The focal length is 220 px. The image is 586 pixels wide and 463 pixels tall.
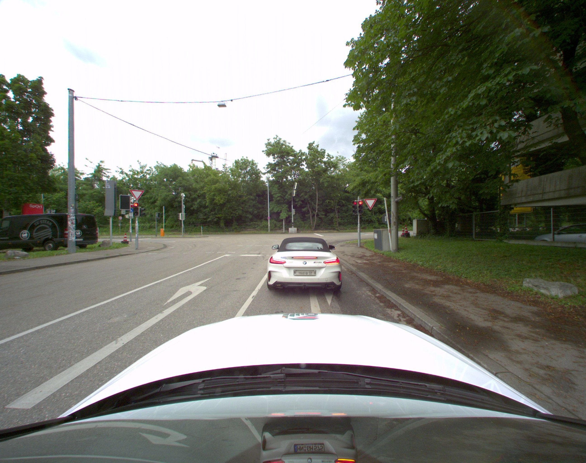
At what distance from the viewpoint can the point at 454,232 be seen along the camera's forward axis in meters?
16.9

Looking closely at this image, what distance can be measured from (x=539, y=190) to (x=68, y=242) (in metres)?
26.0

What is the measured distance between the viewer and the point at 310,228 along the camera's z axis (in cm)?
4111

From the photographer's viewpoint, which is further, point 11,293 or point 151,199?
point 151,199

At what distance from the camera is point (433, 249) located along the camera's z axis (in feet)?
35.1

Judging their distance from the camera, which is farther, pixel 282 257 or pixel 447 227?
pixel 447 227

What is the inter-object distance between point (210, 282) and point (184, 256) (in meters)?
6.86

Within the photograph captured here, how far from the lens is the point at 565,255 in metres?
7.13

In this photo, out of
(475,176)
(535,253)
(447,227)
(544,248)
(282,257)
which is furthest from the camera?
(475,176)

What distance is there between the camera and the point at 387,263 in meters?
8.82

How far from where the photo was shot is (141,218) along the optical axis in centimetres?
4276

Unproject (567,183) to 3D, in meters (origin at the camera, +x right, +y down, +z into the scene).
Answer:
(11.91, -2.01, 9.66)

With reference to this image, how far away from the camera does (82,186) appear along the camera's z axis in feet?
145

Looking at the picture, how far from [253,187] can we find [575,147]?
38975 millimetres

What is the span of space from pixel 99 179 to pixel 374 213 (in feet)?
190

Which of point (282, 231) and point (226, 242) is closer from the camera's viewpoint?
point (226, 242)

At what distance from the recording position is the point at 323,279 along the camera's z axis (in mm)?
4839

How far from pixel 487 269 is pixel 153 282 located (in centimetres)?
956

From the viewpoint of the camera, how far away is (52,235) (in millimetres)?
13208

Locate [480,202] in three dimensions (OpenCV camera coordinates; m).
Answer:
(16.37, -2.40, 19.60)

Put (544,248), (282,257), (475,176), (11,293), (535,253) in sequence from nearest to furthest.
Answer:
(282,257), (11,293), (535,253), (544,248), (475,176)

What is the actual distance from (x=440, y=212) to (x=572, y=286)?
57.0 ft

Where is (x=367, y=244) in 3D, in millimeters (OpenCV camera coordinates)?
(5000, 1004, 15624)
